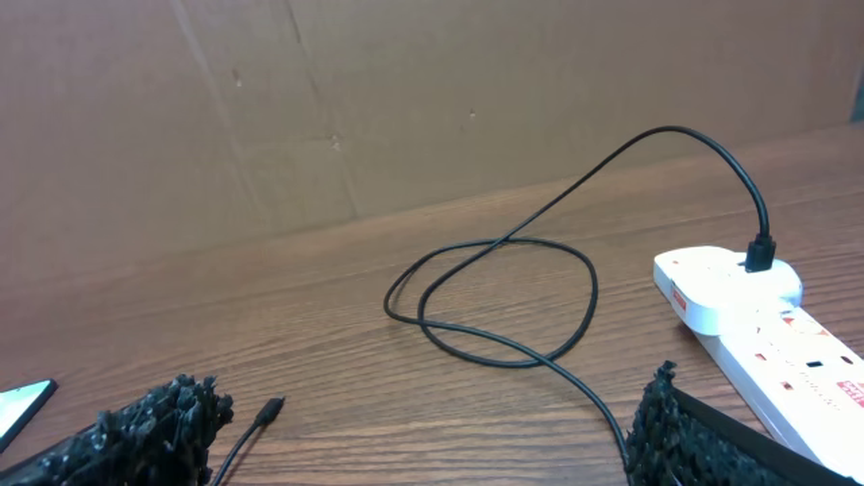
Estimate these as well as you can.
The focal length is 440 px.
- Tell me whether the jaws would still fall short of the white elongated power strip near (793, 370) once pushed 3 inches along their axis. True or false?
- true
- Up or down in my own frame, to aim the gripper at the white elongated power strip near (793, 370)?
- down
